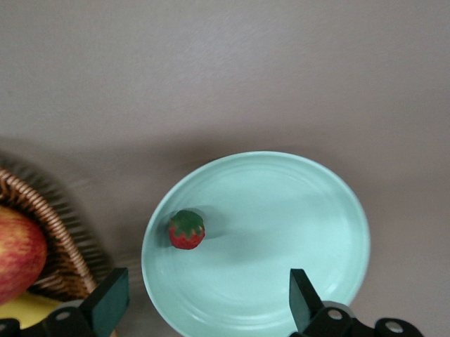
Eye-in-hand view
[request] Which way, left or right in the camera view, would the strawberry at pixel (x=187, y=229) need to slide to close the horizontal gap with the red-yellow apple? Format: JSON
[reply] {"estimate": "left"}
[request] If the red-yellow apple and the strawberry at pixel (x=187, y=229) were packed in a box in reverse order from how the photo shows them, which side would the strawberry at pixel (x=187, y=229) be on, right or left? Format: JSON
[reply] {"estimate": "left"}
